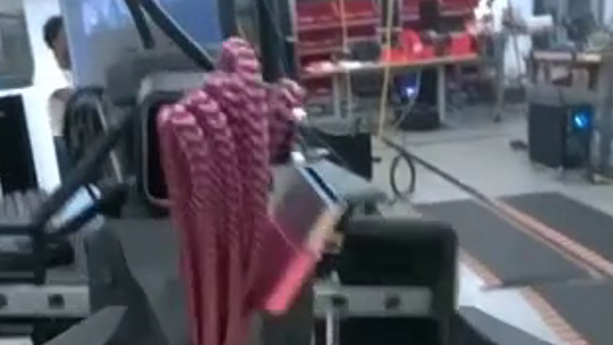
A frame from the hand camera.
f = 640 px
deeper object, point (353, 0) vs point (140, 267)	Point (353, 0)
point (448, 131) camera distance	18.4 feet
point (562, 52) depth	16.8 feet
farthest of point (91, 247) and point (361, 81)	Point (361, 81)
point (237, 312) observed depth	0.5 feet
